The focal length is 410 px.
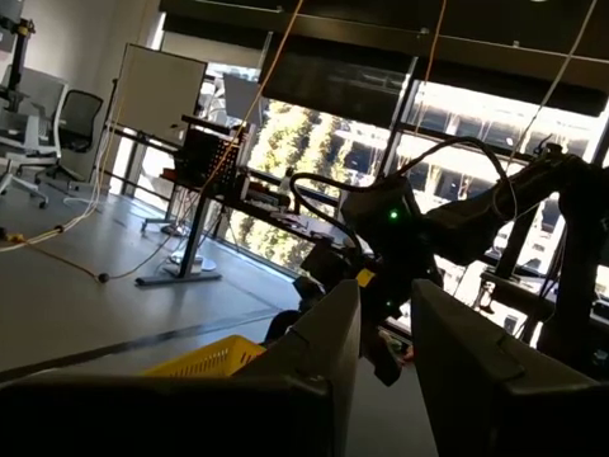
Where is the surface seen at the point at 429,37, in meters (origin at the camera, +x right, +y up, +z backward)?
(0.995, 1.519, -3.189)

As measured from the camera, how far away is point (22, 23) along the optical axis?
2341 millimetres

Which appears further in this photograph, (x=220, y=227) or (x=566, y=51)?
(x=220, y=227)

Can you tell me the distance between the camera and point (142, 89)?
3.542 m

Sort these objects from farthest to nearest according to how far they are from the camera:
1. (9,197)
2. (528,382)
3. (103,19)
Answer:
(103,19)
(9,197)
(528,382)

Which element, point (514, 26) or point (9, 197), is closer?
point (514, 26)

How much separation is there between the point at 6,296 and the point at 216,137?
1390 millimetres

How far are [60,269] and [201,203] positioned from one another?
98.8 cm

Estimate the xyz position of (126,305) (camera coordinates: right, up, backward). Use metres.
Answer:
(-1.070, -0.465, -2.574)

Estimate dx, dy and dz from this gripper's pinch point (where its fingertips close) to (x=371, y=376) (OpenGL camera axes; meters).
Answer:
(0.081, -0.204, -0.504)

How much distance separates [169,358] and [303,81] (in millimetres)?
2711

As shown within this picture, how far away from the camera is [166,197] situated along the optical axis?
174.31 inches

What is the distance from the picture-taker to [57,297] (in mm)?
2424

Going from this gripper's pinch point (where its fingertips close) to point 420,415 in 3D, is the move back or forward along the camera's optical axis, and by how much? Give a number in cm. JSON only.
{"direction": "forward", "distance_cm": 43.0}

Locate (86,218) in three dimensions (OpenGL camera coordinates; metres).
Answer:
(-2.018, 0.087, -4.009)

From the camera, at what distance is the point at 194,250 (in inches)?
129.12

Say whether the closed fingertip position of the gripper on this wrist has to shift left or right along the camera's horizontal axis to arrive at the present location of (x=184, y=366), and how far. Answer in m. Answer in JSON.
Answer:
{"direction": "left", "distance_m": 0.137}

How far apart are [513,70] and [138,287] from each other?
3078mm

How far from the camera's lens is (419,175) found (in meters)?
3.348

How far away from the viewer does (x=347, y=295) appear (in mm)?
94

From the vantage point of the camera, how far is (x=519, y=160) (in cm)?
298.5

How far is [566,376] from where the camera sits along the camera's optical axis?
0.058 meters

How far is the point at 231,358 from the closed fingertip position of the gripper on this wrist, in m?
0.405

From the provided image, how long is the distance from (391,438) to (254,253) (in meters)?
3.681

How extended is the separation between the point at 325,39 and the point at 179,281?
2426 millimetres

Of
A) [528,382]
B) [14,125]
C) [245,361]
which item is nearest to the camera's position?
[528,382]

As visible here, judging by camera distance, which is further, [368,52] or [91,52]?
[91,52]
